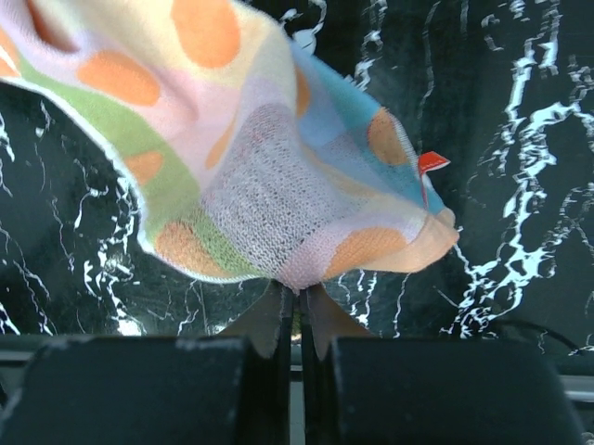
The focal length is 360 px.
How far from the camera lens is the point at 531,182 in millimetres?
266

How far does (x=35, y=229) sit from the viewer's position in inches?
12.09

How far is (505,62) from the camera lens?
0.236 meters

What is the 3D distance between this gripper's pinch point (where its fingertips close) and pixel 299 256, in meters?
0.029

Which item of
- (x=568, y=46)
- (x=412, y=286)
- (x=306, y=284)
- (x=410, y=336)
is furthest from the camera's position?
(x=410, y=336)

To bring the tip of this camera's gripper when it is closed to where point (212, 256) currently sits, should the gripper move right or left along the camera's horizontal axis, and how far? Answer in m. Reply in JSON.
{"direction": "left", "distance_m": 0.031}

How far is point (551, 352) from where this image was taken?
1.068 feet

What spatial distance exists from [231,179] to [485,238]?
0.755 ft

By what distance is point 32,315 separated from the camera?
345 millimetres

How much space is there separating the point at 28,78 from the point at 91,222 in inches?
5.26

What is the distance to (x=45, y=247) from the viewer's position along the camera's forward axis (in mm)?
314

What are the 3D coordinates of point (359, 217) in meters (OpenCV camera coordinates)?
(0.021, -0.003, 0.129)

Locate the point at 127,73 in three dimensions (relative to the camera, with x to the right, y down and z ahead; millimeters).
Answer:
(-89, -79, 186)

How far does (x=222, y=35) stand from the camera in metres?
0.182

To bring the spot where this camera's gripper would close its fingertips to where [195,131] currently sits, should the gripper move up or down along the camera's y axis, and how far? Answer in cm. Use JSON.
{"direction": "up", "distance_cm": 7.0}

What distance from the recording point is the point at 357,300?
1.035 feet

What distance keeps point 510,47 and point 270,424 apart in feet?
0.877

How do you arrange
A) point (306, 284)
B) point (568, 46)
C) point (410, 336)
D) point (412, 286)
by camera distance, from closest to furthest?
1. point (306, 284)
2. point (568, 46)
3. point (412, 286)
4. point (410, 336)

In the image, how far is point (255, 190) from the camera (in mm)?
130

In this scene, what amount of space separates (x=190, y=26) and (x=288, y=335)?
17.0 cm

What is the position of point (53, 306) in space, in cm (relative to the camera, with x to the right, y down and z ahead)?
(-23.3, 7.5, 33.9)

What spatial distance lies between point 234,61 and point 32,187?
0.721 ft

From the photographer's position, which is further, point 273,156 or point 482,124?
point 482,124

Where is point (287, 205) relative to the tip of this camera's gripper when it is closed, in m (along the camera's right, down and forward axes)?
(-0.003, -0.027, -0.024)

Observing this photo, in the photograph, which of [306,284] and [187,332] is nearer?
[306,284]

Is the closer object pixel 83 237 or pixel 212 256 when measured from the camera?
pixel 212 256

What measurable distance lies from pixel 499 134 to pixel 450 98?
45 millimetres
